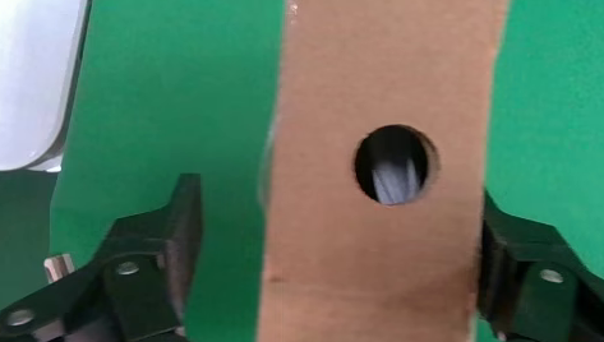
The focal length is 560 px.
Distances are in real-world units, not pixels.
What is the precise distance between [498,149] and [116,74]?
25.9 centimetres

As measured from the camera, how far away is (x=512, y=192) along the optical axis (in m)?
0.352

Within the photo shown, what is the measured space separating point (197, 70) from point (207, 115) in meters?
0.031

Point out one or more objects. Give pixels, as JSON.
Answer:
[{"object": "box", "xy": [377, 55]}]

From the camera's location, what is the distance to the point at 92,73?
1.259 ft

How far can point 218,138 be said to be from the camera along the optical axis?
0.369 metres

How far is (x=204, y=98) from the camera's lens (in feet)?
1.222

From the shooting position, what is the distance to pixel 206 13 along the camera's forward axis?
14.77 inches

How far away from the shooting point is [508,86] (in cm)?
35.6

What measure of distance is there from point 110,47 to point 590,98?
0.320 m

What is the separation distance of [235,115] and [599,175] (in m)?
0.235

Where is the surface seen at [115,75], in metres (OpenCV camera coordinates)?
(-0.128, -0.065, 0.382)

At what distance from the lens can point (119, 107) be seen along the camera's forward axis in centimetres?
38.0

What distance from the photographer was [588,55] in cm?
35.7

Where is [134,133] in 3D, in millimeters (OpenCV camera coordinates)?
(-114, -26, 378)
